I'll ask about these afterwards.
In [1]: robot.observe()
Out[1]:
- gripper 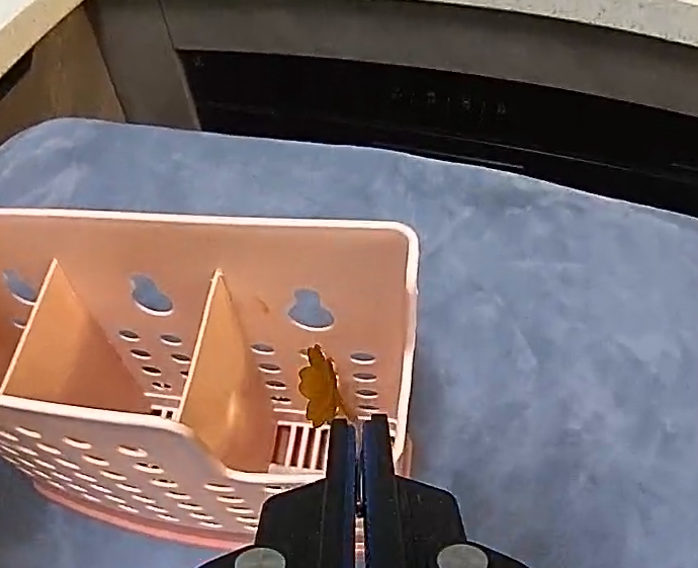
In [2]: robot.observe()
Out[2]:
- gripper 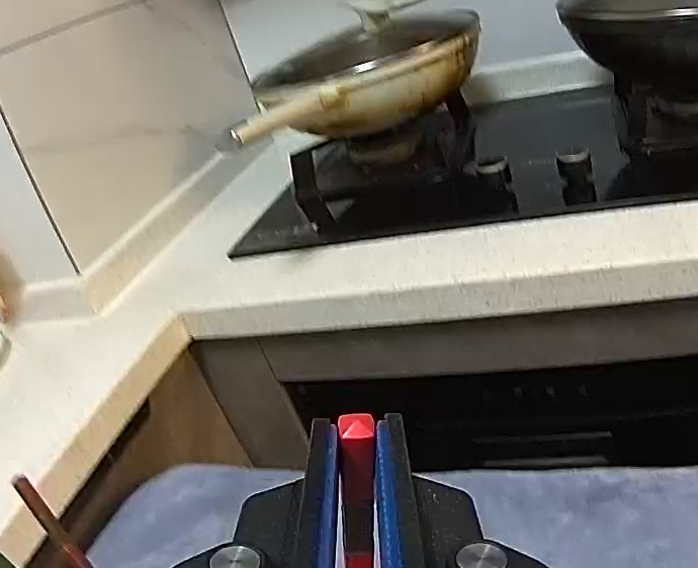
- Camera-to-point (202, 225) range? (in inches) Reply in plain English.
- It's about 36.5 inches away.
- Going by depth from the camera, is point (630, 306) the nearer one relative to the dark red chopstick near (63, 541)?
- no
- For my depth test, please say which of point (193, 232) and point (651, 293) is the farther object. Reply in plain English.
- Point (193, 232) is further away.
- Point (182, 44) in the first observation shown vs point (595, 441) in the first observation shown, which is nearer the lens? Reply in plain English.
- Point (595, 441) in the first observation shown, it seems.
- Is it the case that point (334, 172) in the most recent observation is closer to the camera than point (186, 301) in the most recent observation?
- no
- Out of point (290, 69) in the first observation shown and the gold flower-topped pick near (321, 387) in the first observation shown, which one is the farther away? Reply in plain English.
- The farther one is point (290, 69) in the first observation shown.
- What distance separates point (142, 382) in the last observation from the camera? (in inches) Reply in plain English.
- The camera is 25.5 inches from point (142, 382) in the last observation.
